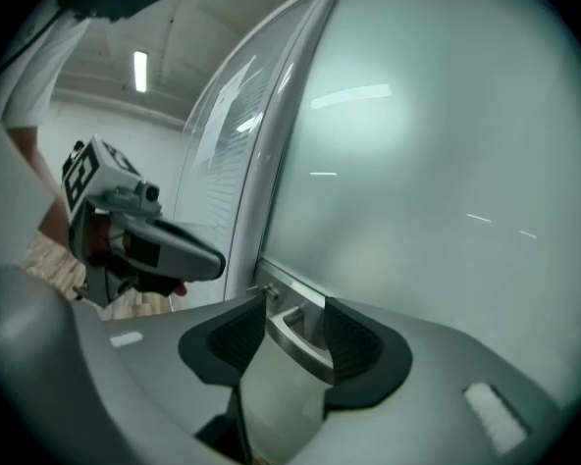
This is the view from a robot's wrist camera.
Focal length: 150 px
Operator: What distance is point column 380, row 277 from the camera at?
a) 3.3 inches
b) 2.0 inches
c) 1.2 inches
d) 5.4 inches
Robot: d
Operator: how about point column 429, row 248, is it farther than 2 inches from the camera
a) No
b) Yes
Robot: b
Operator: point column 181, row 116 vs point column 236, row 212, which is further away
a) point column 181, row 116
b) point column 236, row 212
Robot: a
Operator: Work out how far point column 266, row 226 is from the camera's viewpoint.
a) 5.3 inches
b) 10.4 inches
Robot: b
